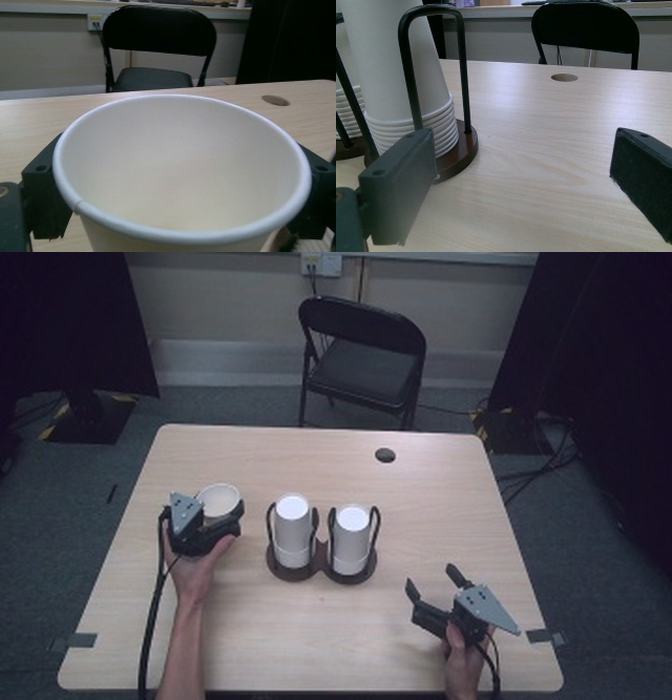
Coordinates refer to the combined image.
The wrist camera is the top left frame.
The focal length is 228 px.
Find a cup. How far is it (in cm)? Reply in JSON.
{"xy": [178, 173], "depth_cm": 11.8}
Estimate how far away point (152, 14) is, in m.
0.794
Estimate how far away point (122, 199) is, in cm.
10.6
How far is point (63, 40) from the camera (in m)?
1.288
